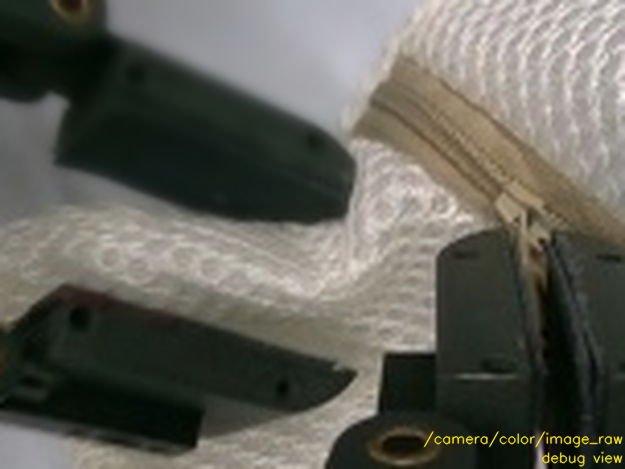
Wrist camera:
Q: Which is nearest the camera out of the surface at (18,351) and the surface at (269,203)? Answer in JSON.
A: {"answer": "surface at (18,351)"}
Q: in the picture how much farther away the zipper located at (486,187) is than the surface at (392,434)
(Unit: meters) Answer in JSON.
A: {"answer_m": 0.05}
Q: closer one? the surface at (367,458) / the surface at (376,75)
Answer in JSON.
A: {"answer": "surface at (367,458)"}
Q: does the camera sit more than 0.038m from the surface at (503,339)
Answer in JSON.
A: {"answer": true}
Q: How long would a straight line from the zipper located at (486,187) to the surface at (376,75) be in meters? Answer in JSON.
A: {"answer_m": 0.04}
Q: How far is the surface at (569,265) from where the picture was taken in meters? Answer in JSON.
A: {"answer_m": 0.09}
